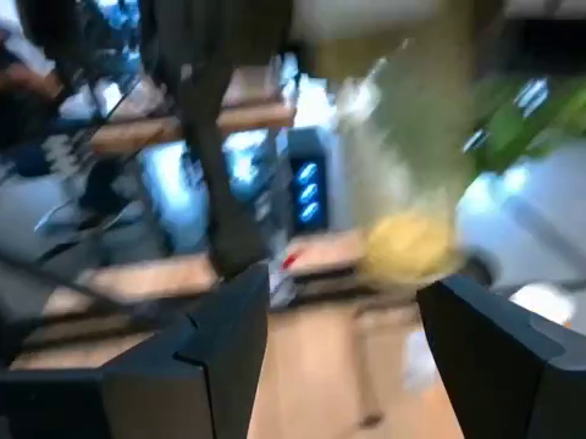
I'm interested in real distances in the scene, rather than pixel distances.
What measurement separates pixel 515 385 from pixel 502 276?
2.014 meters

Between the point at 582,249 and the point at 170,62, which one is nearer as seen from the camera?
the point at 170,62

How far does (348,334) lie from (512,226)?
1.905 metres

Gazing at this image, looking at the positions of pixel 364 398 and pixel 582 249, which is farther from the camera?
pixel 582 249

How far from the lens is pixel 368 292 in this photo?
2.193ft

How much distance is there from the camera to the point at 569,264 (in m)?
1.815

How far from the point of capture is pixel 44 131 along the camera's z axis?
1620 millimetres

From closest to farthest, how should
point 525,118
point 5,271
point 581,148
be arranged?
point 525,118, point 5,271, point 581,148

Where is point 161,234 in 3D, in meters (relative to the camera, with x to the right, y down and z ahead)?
(-0.564, 0.066, 1.753)

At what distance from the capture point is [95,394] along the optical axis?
0.117ft

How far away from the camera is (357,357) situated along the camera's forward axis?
1.853ft

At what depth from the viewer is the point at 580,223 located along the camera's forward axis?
2062 mm

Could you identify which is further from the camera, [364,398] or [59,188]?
[59,188]

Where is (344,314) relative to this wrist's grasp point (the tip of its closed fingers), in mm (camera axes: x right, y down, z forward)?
(67, 135, 529)

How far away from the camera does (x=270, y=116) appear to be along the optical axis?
5.488 ft

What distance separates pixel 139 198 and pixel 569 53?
1.680m

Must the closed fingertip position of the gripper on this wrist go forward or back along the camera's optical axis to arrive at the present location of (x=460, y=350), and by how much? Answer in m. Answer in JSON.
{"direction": "back", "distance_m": 0.028}

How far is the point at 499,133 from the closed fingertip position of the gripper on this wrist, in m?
0.297

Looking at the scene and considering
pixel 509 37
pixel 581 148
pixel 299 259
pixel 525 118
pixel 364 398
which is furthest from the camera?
pixel 581 148

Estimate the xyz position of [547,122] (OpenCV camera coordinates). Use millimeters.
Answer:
(225, -86, 335)

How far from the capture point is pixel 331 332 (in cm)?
61.0

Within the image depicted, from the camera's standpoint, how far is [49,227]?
247.7 cm

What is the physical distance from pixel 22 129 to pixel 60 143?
171mm

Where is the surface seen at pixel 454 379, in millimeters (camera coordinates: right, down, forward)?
(35, 35, 84)

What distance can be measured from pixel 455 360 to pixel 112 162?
1.671 metres

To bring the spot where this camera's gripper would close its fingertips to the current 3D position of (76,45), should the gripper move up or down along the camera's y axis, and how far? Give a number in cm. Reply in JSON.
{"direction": "up", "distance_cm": 7.3}

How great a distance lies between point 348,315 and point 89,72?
0.568m
